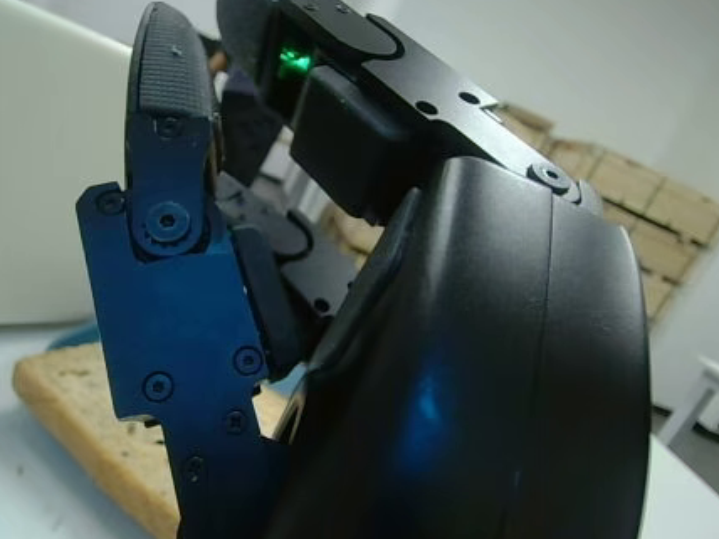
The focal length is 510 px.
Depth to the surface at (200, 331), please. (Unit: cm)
7.4cm.

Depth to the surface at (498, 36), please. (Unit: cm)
325.5cm.

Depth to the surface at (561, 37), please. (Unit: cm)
326.9cm.

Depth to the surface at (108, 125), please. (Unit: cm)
25.6cm.

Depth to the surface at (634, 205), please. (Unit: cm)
339.2cm.

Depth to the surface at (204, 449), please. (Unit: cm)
7.3cm.

